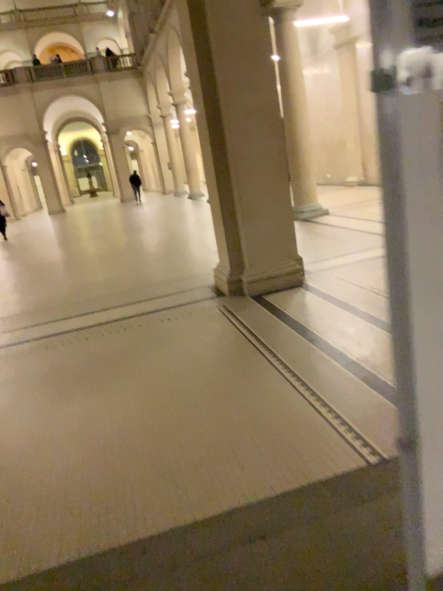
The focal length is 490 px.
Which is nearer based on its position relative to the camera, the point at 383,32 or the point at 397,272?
the point at 383,32

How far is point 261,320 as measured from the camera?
4.78 m

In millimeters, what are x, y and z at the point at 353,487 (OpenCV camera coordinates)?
(621, 928, 2285)

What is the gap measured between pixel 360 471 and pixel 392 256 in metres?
1.91

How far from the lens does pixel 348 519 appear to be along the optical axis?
2.10m

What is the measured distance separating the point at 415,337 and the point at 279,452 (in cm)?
199

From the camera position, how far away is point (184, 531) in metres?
2.19

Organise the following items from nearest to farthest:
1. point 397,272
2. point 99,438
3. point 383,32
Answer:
point 383,32 < point 397,272 < point 99,438

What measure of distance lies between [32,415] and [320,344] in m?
2.28

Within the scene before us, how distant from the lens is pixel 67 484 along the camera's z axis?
2656mm

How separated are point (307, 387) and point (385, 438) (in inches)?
29.6

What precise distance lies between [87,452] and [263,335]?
6.44 feet

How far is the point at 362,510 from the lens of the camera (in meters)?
2.14

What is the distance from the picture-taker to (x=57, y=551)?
2.19 m

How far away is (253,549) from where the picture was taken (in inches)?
79.9

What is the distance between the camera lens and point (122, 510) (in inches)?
93.7

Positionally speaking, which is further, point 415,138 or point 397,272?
point 397,272

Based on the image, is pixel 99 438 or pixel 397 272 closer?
pixel 397 272

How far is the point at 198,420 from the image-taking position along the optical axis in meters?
3.10

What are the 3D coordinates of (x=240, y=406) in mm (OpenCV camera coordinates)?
(128, 767, 3188)

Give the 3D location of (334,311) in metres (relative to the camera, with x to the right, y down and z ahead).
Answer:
(1.09, 0.22, 4.65)

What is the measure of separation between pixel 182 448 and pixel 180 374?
1.07m

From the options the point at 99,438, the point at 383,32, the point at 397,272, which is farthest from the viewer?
the point at 99,438
